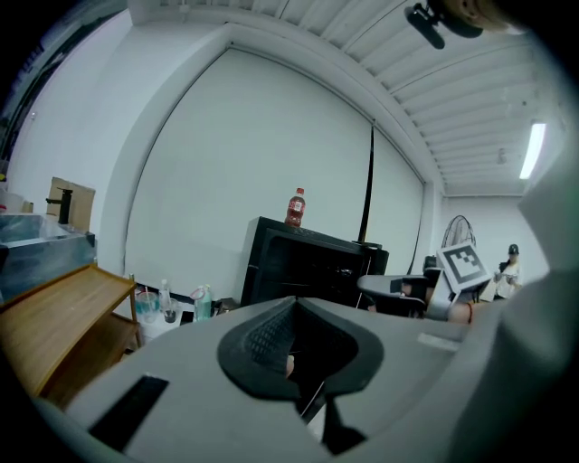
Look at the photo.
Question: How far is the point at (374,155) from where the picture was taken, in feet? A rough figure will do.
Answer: That's 4 feet.

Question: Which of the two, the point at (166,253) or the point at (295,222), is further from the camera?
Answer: The point at (166,253), it's more distant.

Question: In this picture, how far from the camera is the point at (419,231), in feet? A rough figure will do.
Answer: Its depth is about 6 feet.

